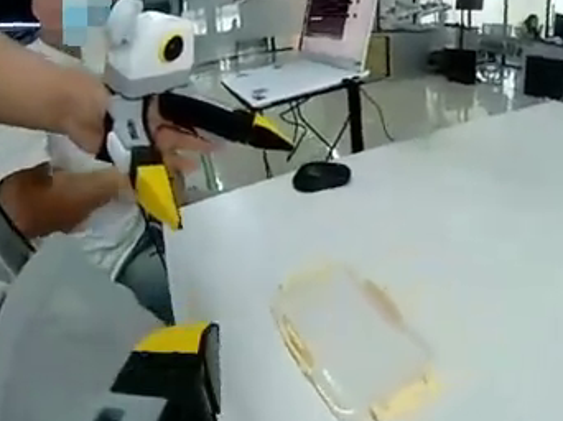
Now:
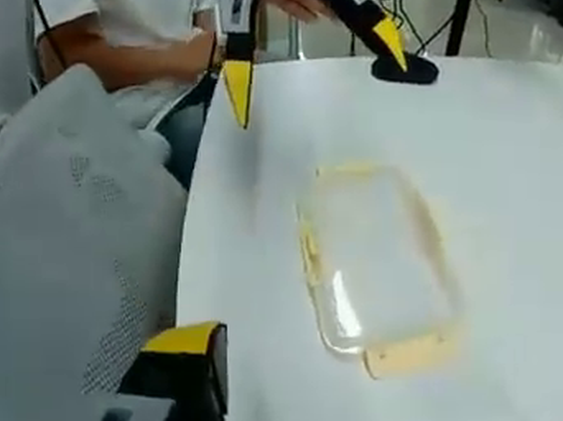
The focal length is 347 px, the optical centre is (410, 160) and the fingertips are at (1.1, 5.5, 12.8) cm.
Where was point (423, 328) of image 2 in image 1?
[411, 377]
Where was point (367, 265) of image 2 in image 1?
[348, 345]
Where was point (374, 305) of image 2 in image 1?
[364, 372]
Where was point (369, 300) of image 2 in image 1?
[358, 370]
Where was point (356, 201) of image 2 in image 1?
[320, 298]
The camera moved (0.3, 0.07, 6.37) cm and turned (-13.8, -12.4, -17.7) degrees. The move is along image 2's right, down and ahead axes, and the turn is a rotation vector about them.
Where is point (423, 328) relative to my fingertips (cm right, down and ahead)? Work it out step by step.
Match in image 1: (411, 377)
Lens distortion: too large to triangulate
Depth by eye ≈ 22.9 cm
Right of the camera ≈ 0.9 cm
Down from the camera ≈ 12.1 cm
From the fingertips = (right, down, depth) − fingertips = (0.9, 12.1, 22.9) − (1.1, 5.5, 12.8) = (-0.2, 6.6, 10.1) cm
If I closed now, would that point be between the fingertips? no
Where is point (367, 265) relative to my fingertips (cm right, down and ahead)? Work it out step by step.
Match in image 1: (348, 345)
Lens distortion: too large to triangulate
Depth by eye ≈ 26.5 cm
Right of the camera ≈ -3.4 cm
Down from the camera ≈ 8.3 cm
From the fingertips = (right, down, depth) − fingertips = (-3.4, 8.3, 26.5) − (1.1, 5.5, 12.8) = (-4.5, 2.8, 13.7) cm
If I closed now, would that point be between the fingertips? no
